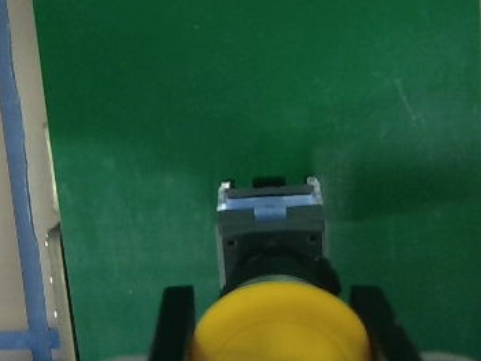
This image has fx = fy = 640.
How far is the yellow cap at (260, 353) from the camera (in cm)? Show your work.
Real size ~ 3.8 cm
Opposite edges: (192, 353), (369, 353)
Size in the image = 369 - 192 = 177 px
Distance from the camera = focal length * real size / size in the image = 640 * 3.8 / 177 = 13.7 cm
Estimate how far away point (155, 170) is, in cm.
22.5
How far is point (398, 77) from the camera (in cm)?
21.1
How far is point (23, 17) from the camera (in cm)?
29.4
